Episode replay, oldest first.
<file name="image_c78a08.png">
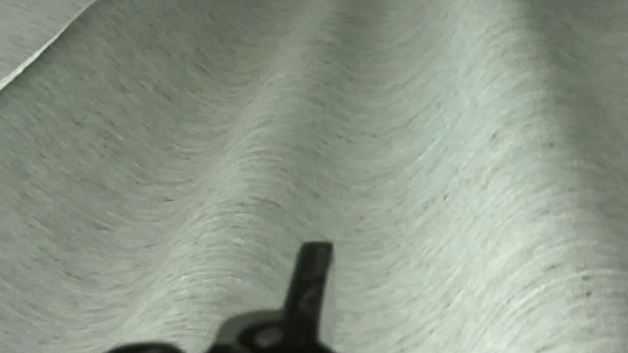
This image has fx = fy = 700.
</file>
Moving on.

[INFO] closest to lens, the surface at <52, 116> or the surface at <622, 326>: surface at <622, 326>
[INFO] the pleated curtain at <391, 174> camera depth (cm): 58.4
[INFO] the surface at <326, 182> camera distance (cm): 58.3
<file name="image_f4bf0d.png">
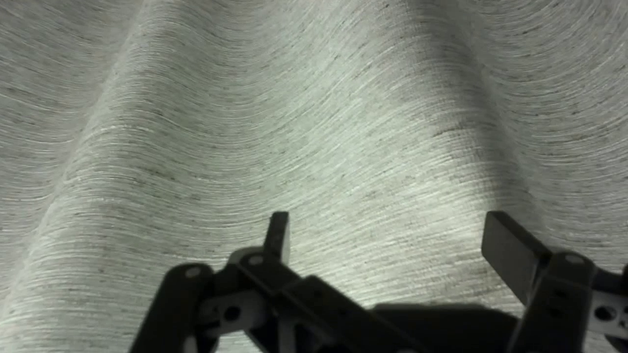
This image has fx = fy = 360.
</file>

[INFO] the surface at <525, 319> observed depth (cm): 8.0
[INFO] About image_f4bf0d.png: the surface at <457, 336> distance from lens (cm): 8.6
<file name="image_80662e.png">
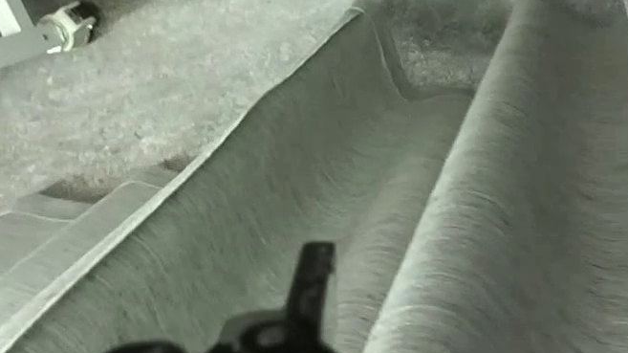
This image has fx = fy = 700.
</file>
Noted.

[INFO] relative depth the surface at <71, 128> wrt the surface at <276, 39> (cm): 26.2
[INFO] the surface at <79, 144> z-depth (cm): 186.7
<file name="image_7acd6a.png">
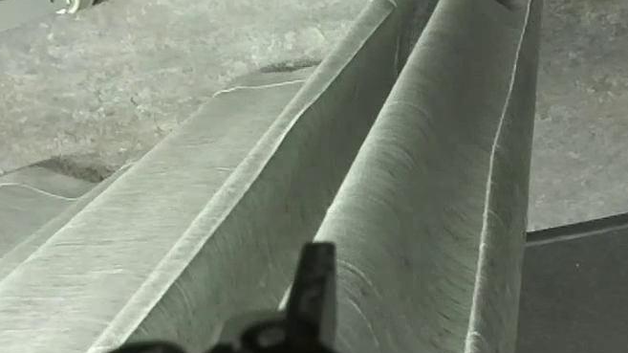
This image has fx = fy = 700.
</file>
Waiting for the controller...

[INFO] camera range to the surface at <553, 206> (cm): 157.4
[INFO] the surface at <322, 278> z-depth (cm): 13.8
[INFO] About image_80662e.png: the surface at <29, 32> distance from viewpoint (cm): 152.0
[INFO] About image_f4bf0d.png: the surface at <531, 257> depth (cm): 12.5
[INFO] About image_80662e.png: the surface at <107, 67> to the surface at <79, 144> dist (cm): 24.2
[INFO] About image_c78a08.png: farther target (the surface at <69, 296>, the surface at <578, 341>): surface at <69, 296>
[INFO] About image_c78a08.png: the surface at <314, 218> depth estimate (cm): 53.8
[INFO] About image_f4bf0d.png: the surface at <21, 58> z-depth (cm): 41.8
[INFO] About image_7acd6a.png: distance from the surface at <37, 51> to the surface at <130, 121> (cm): 28.2
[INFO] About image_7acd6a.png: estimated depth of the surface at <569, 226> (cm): 154.8
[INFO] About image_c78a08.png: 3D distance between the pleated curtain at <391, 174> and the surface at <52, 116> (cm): 30.7
